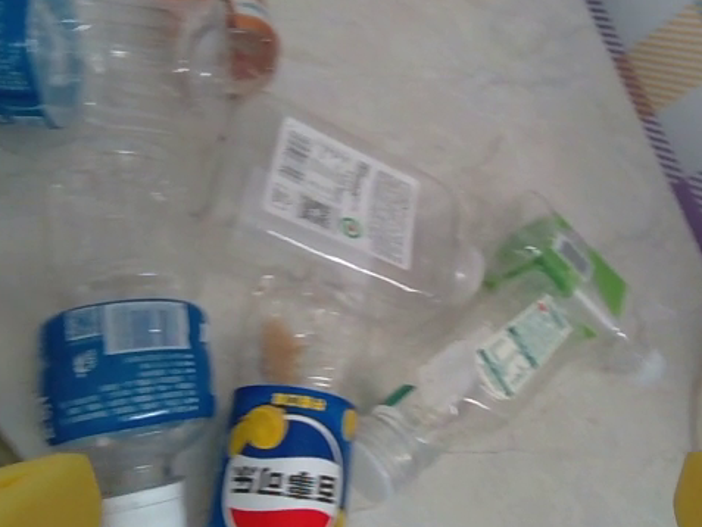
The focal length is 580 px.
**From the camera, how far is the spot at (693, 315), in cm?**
It's roughly 52.0 centimeters from the lens.

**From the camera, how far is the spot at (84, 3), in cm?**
It's roughly 23.7 centimeters from the lens.

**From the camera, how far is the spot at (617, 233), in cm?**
It's roughly 50.7 centimeters from the lens.

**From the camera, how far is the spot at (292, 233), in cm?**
It's roughly 27.6 centimeters from the lens.

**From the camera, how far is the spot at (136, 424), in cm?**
It's roughly 20.6 centimeters from the lens.

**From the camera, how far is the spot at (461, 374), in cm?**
It's roughly 29.5 centimeters from the lens.

